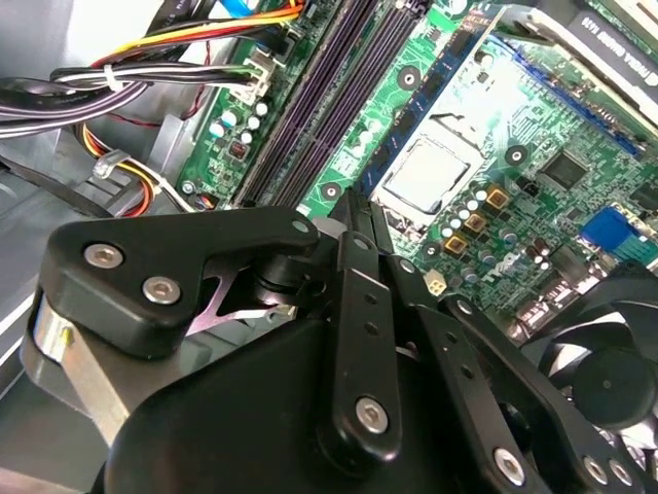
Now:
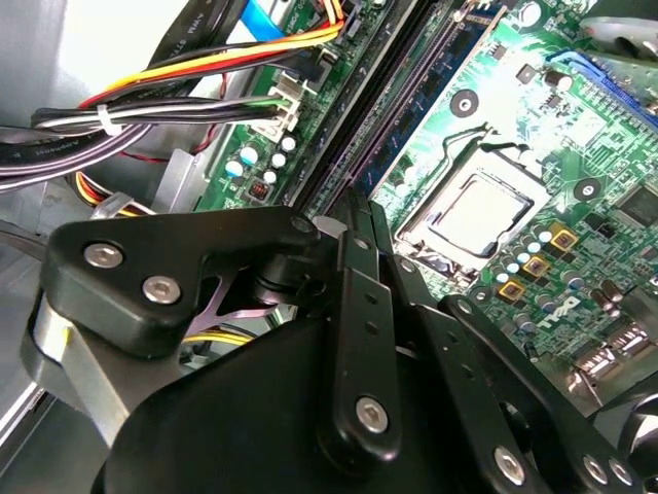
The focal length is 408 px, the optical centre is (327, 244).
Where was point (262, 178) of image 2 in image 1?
[240, 139]
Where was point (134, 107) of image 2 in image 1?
[134, 67]
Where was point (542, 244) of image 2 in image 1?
[479, 202]
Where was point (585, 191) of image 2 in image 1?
[514, 157]
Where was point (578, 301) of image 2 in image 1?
[515, 256]
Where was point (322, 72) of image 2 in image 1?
[287, 46]
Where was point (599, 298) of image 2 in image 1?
[532, 254]
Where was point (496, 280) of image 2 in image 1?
[442, 235]
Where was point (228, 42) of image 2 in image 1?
[210, 17]
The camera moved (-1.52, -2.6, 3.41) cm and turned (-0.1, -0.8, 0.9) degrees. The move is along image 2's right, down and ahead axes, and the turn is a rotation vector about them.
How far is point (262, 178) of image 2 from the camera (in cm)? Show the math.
Match in image 1: (240, 139)
Lens distortion: small
With the camera's turn undone = (240, 139) rotated by (0.1, 0.8, -0.9) degrees = (244, 140)
Parallax in y = 140 − 178 = -38 px
Pixels from centre = 140 − 244 = -104 px
Depth = (focal length × move down − pixels from centre × move ahead) / parallax = (408 × (-2.6) − (-104) × 3.41) / (-38) = (-1060.8 − (-354.64)) / (-38) = -706.16 / (-38) = 18.6 cm
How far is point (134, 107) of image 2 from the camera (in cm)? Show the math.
Match in image 1: (134, 67)
Lens distortion: small
With the camera's turn undone = (134, 67) rotated by (0.1, 0.8, -0.9) degrees = (138, 70)
Parallax in y = 70 − 107 = -37 px
Pixels from centre = 70 − 244 = -174 px
Depth = (focal length × move down − pixels from centre × move ahead) / parallax = (408 × (-2.6) − (-174) × 3.41) / (-37) = (-1060.8 − (-593.34)) / (-37) = -467.46 / (-37) = 12.6 cm
